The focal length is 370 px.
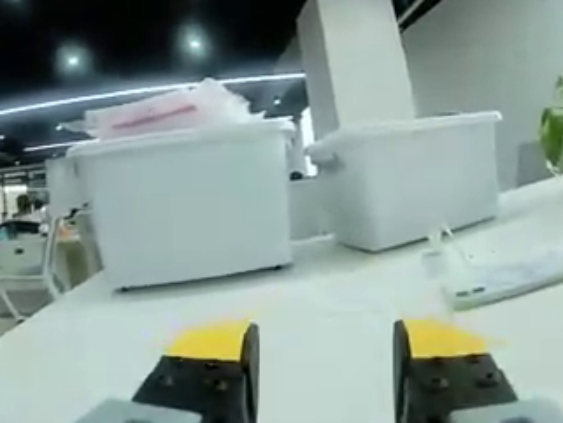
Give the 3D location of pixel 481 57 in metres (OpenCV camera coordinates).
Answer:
(1.892, -1.417, 2.907)

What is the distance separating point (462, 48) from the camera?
3.143 meters

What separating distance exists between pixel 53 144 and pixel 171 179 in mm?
6540

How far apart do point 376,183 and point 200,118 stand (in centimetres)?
34.5

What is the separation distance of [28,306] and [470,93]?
13.189 feet

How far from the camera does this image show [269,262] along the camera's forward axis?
27.61 inches

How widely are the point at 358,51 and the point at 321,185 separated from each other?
247.0cm

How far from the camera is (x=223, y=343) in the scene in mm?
100

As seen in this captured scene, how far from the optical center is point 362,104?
9.414ft

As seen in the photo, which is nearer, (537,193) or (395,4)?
(537,193)

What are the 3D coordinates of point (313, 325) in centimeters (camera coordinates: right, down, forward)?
(3.2, 12.8, 39.8)

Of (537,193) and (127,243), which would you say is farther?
(537,193)

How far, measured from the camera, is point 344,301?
46.3 centimetres

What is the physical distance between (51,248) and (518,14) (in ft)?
12.720

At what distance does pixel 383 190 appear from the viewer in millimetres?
676

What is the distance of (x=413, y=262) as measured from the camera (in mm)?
576

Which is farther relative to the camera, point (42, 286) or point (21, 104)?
point (21, 104)

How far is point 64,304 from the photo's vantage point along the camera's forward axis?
578 mm

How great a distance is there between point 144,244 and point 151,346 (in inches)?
11.68

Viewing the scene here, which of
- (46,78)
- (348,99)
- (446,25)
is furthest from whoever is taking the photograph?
(46,78)

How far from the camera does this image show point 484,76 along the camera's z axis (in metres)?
2.922

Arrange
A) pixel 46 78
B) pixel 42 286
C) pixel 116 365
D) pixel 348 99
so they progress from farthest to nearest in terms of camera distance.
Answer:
pixel 46 78, pixel 348 99, pixel 42 286, pixel 116 365

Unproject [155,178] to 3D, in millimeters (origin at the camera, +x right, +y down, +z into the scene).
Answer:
(-226, -52, 631)
